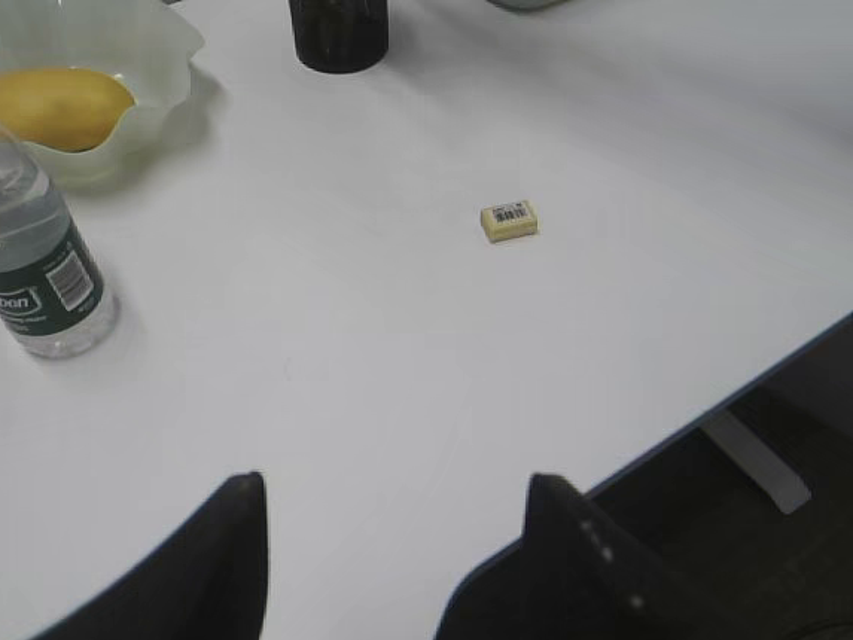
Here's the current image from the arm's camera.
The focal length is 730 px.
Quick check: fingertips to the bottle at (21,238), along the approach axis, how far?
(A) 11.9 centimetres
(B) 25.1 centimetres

(B) 25.1 centimetres

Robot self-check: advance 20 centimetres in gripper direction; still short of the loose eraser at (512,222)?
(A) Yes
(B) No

(A) Yes

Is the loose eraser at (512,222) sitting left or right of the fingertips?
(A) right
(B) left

(A) right

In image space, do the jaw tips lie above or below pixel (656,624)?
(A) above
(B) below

(A) above

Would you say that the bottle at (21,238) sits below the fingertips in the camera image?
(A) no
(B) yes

(A) no

